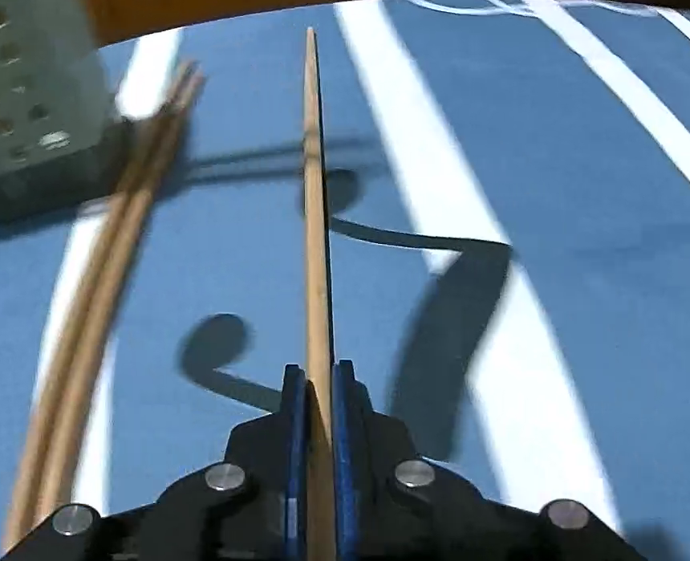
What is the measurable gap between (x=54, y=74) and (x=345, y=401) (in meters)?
0.150

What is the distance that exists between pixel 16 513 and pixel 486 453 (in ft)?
0.428

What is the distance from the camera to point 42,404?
0.127 metres

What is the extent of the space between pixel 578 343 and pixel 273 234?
106 mm

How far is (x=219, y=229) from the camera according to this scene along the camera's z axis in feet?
0.569

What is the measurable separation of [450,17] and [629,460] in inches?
10.52

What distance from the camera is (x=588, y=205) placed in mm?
170

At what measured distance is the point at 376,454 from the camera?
0.084m

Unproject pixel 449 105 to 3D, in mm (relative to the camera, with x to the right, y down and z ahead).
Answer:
(48, -79, 213)

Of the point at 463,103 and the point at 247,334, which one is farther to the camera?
the point at 463,103

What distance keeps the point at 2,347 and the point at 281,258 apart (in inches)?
4.24

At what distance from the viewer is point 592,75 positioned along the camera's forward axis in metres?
0.230

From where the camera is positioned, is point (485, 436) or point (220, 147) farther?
point (220, 147)

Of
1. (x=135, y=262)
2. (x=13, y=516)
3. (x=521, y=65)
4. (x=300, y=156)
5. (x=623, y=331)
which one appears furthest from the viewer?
(x=521, y=65)

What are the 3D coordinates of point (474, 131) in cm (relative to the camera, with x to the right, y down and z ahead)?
(5.6, -6.3, 20.0)

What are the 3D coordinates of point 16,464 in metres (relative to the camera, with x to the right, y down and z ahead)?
(-0.099, 0.058, 0.120)

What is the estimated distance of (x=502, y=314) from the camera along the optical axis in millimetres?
145

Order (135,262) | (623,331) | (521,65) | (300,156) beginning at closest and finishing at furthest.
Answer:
(623,331) < (135,262) < (300,156) < (521,65)

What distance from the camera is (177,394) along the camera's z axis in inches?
5.29

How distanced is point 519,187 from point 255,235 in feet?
0.327

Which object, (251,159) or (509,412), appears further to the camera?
(251,159)

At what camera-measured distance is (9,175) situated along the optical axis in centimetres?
17.1

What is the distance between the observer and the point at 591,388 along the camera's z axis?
12.7cm
